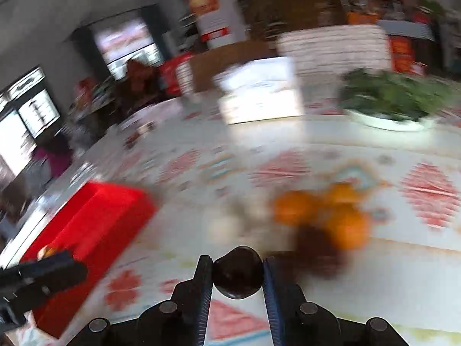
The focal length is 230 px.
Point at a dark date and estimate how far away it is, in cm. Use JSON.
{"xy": [236, 274], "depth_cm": 11.2}
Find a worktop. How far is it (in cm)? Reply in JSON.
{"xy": [371, 293], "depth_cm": 14.0}
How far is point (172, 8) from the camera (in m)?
4.845
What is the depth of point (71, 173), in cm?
66.8
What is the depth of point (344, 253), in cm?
17.2
